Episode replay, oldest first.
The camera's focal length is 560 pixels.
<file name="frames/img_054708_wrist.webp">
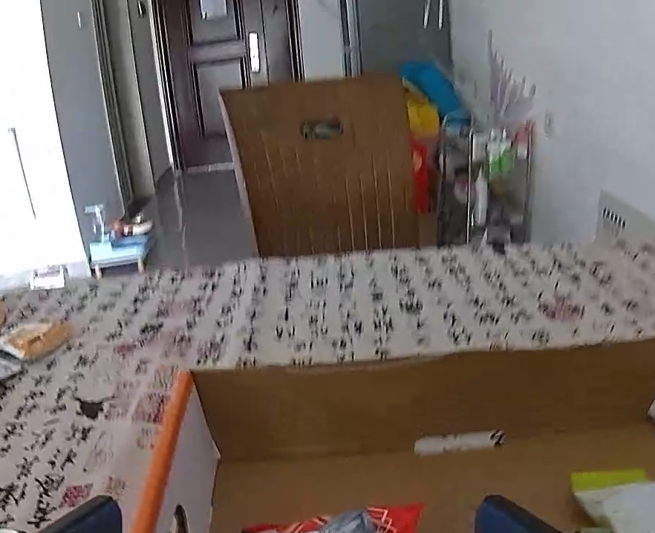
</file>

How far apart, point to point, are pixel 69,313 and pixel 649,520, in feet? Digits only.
1.8

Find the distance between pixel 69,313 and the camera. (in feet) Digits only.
1.8

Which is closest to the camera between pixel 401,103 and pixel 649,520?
pixel 649,520

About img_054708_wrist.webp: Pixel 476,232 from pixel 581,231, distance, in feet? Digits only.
1.7

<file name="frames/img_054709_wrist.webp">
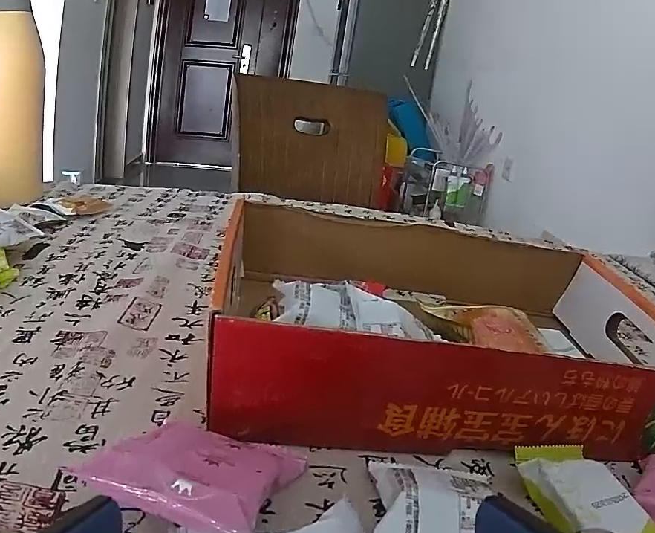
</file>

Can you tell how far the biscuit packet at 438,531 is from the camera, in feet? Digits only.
0.6

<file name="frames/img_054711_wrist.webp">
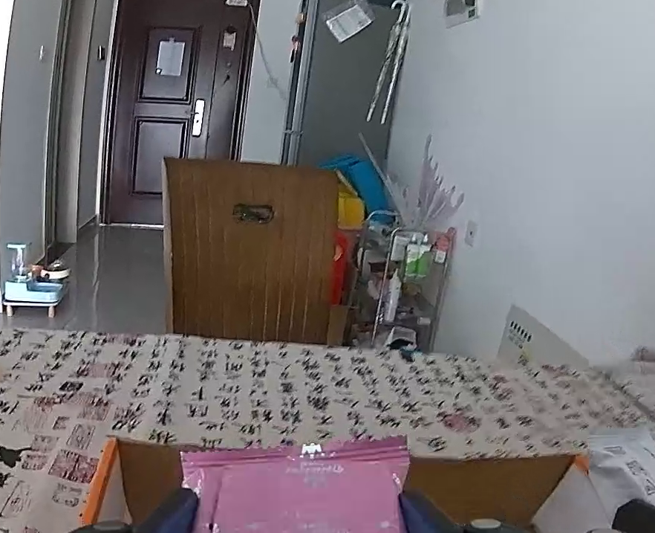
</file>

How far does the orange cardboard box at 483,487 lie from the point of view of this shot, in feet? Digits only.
1.2

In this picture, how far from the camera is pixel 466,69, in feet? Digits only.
7.0

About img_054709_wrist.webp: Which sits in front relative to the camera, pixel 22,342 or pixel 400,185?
pixel 22,342

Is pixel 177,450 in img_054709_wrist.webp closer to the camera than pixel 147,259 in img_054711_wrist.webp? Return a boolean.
true

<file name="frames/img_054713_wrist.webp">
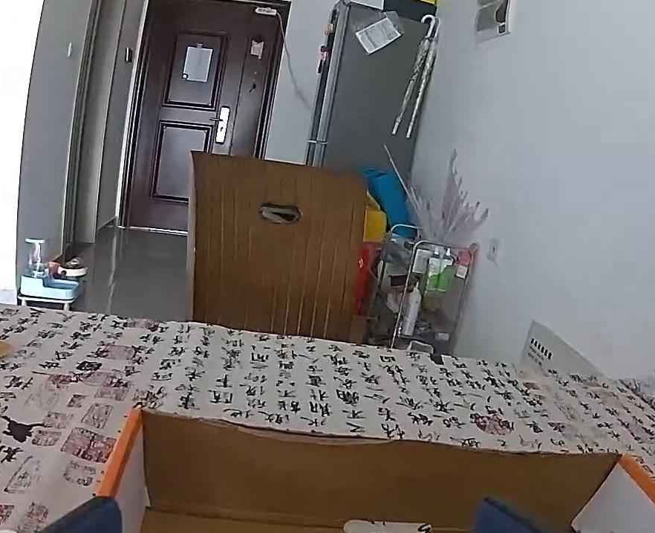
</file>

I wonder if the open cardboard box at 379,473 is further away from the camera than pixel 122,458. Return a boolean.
true

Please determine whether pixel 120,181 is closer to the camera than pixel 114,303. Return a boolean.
false

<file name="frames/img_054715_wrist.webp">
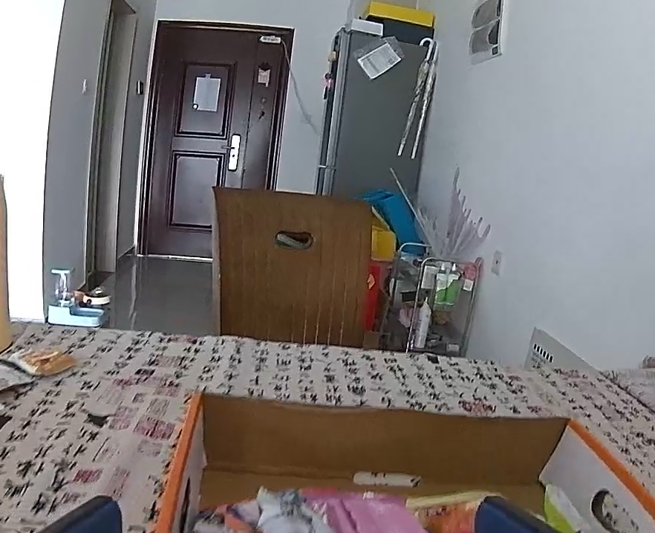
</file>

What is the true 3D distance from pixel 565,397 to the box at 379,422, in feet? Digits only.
1.3

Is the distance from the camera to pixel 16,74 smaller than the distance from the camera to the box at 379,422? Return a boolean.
false

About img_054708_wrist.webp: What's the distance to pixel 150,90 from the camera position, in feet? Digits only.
13.3

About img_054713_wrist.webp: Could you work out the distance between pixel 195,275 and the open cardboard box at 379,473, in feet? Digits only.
2.7

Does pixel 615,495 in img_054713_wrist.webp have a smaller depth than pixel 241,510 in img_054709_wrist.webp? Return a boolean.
false

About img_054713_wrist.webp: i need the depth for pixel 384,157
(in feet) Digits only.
10.0

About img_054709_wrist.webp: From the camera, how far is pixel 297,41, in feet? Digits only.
14.9

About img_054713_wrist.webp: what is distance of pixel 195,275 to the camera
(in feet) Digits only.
3.6

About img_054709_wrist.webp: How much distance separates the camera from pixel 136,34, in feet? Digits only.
12.5

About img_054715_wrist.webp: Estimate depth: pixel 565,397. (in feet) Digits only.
2.3

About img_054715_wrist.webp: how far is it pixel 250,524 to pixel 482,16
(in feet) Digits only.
8.4

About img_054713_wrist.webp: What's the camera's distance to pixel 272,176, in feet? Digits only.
3.8

